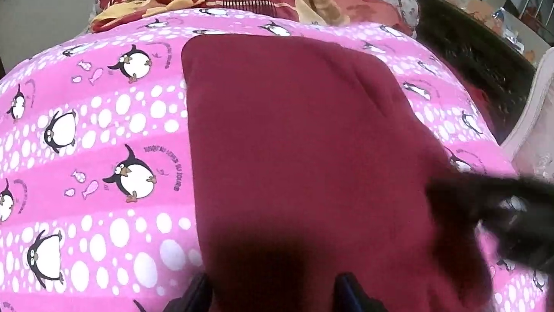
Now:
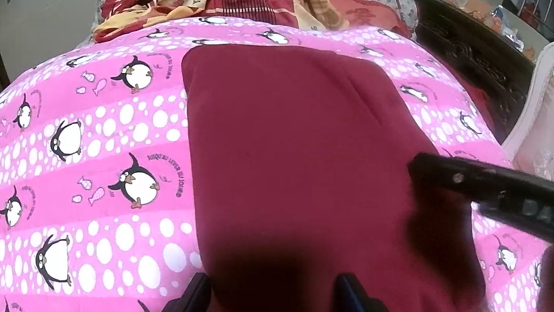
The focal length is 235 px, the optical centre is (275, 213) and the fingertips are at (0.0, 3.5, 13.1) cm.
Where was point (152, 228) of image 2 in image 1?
[149, 223]
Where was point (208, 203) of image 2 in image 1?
[208, 198]
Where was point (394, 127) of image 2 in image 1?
[400, 124]
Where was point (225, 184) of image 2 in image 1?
[229, 177]
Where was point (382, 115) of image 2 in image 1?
[388, 111]
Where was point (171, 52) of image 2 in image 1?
[171, 42]
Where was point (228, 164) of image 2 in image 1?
[233, 156]
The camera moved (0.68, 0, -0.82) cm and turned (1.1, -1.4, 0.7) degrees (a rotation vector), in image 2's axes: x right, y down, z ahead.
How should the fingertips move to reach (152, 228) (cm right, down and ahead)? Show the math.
Match in image 1: (149, 223)
Lens distortion: too large to triangulate
Depth ≈ 16.8 cm
Right of the camera ≈ -9.7 cm
Down from the camera ≈ 1.1 cm
From the fingertips = (right, down, depth) − fingertips = (-9.7, 1.1, 16.8) − (0.0, 3.5, 13.1) = (-9.7, -2.4, 3.7) cm
If I closed now, would that point be between the fingertips? no
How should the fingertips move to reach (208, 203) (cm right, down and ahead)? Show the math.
Match in image 1: (208, 198)
Lens distortion: small
Without the rotation = (208, 198) rotated by (-1.1, 1.4, -0.7) degrees = (214, 203)
Parallax in x = 214 − 208 = 6 px, too small to triangulate
Depth ≈ 13.1 cm
Right of the camera ≈ -3.9 cm
Down from the camera ≈ -0.6 cm
From the fingertips = (right, down, depth) − fingertips = (-3.9, -0.6, 13.1) − (0.0, 3.5, 13.1) = (-3.9, -4.1, 0.0) cm
If I closed now, would that point be between the fingertips? no
